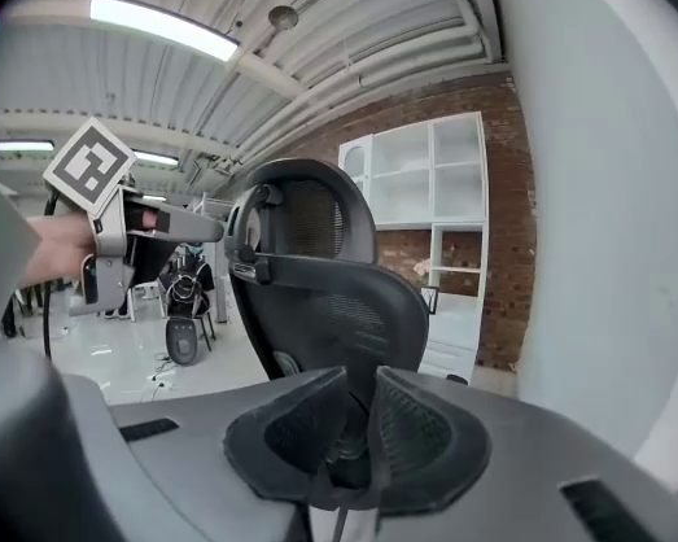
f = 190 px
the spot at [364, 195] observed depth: 1256 millimeters.
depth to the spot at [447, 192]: 1092 millimeters.
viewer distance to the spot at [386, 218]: 1362 millimeters.
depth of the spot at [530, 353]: 742 millimeters.
